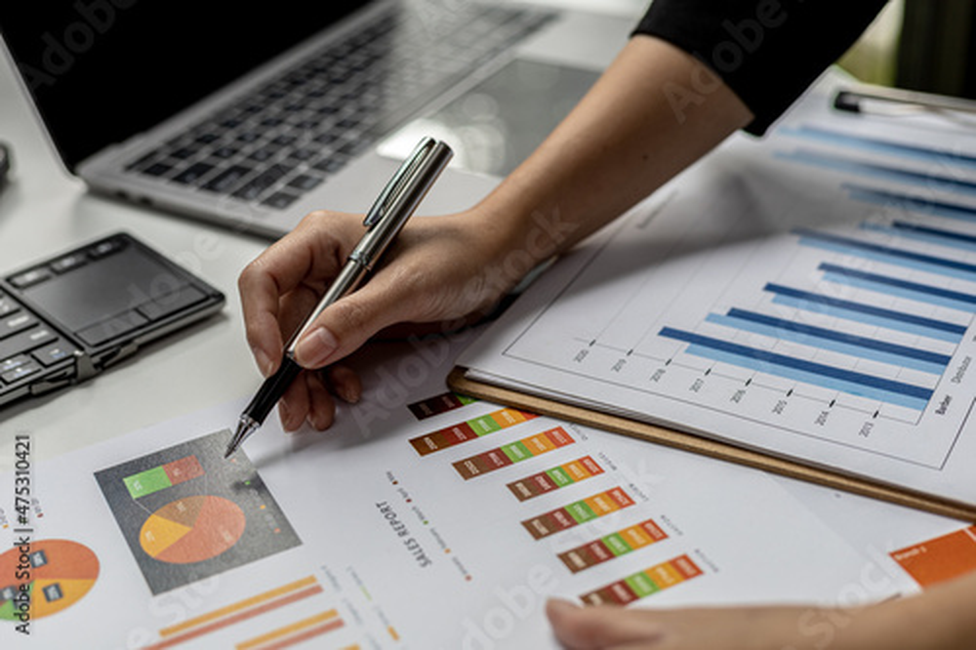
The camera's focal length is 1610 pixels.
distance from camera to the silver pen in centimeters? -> 54.3
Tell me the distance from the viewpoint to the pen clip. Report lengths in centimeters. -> 55.1
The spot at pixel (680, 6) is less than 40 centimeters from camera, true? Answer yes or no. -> no
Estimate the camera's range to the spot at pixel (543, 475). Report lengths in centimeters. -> 50.3
